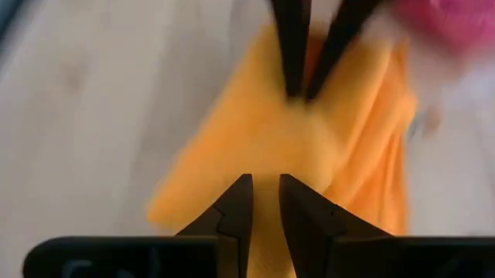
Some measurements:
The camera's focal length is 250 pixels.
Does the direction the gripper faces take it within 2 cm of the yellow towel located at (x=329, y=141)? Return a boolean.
false
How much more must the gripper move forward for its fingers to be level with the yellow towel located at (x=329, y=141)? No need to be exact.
approx. 3 cm
